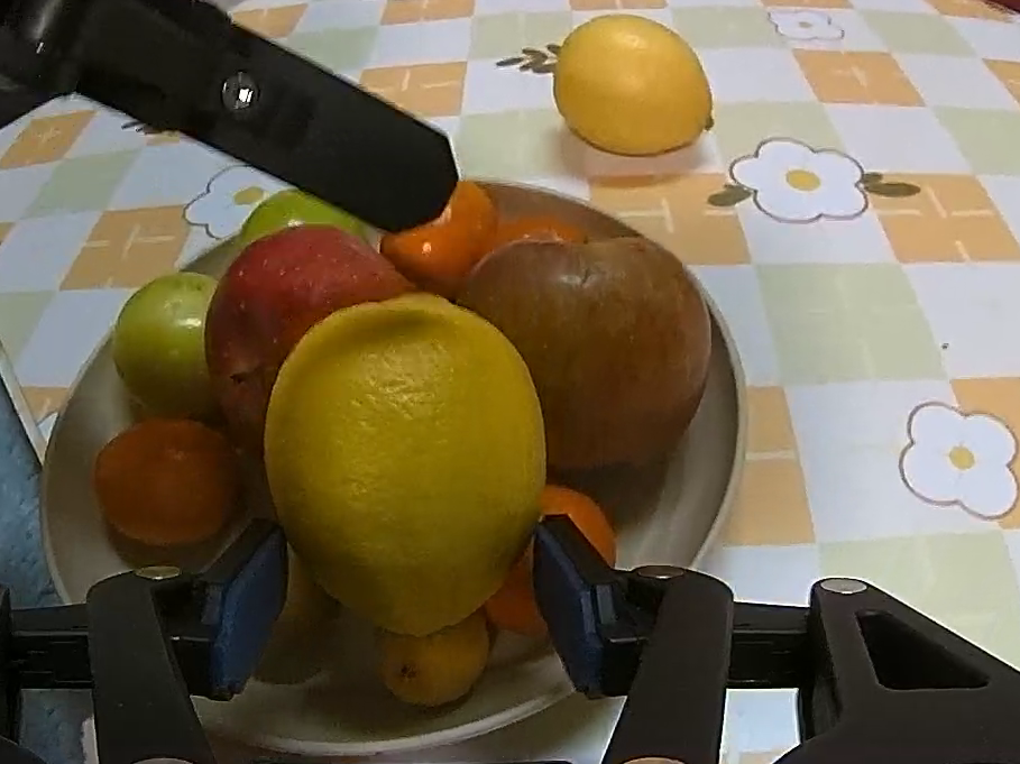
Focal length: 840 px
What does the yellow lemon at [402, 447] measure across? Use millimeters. That'd be about 47 mm.
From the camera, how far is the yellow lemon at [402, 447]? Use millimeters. Its depth is about 126 mm.
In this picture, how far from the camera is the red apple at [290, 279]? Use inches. Close to 7.8 in.
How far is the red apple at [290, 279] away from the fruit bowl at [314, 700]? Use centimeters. Somewhere around 9.8 cm.
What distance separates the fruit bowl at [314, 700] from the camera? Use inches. It's about 6.9 in away.
